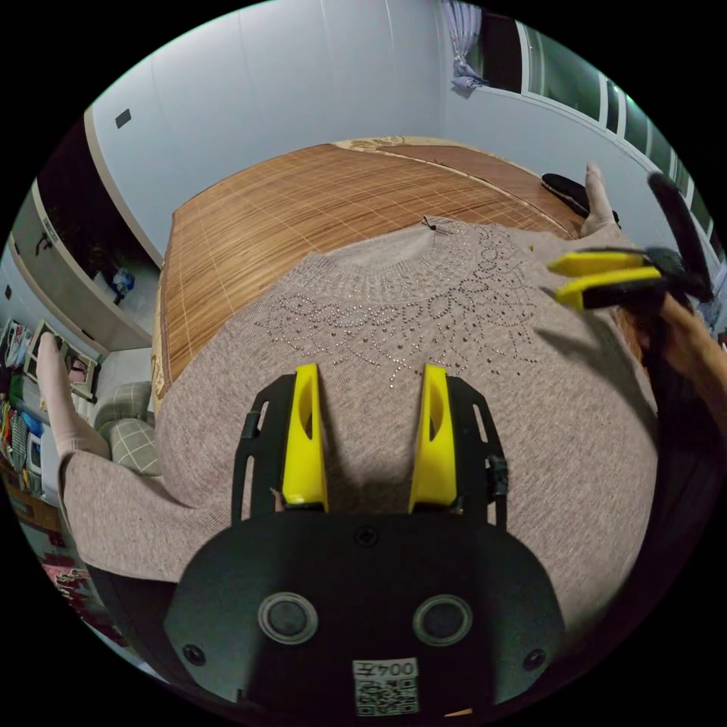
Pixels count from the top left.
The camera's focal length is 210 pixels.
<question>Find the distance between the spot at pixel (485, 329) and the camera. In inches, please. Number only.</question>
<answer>9.1</answer>
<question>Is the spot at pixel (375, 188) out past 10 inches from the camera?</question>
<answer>Yep</answer>
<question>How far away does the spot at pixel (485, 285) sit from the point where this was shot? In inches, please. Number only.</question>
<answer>10.2</answer>
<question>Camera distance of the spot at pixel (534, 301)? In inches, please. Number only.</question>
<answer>9.8</answer>
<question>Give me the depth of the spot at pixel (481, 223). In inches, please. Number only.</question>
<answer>13.5</answer>
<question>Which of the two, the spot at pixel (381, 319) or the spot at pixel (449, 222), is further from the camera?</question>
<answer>spot at pixel (449, 222)</answer>
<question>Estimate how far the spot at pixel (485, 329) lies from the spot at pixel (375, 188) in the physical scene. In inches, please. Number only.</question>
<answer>18.7</answer>
